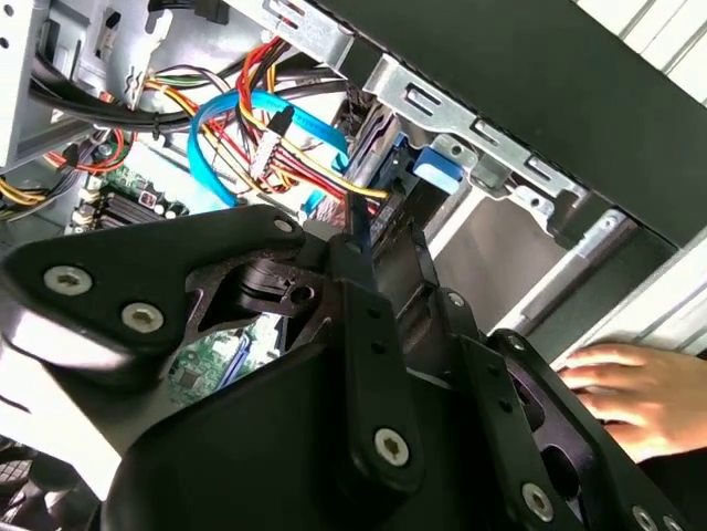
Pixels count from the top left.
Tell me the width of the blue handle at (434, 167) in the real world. 0.01 m
